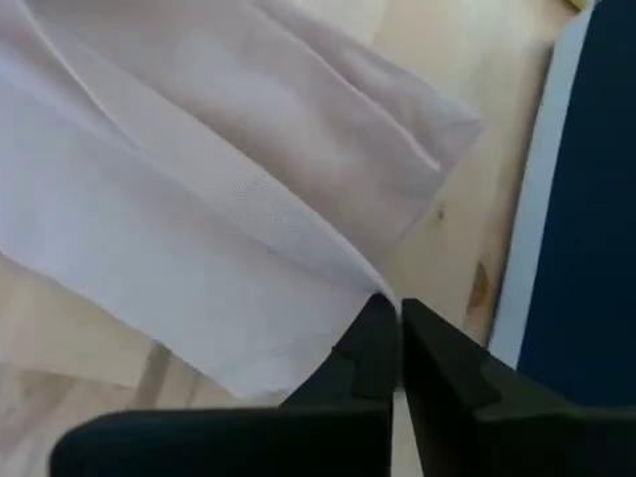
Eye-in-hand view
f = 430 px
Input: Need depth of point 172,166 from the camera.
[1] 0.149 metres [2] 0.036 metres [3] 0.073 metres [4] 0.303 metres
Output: [1] 0.149 metres
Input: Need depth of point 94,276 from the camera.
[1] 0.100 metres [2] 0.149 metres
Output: [2] 0.149 metres
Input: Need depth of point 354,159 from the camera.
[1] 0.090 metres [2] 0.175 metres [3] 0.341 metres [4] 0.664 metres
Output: [2] 0.175 metres
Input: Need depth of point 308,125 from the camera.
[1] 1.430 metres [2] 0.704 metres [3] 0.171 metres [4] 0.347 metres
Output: [3] 0.171 metres
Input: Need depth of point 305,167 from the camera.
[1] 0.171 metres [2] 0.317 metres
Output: [1] 0.171 metres
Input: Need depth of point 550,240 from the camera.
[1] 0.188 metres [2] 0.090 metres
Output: [1] 0.188 metres
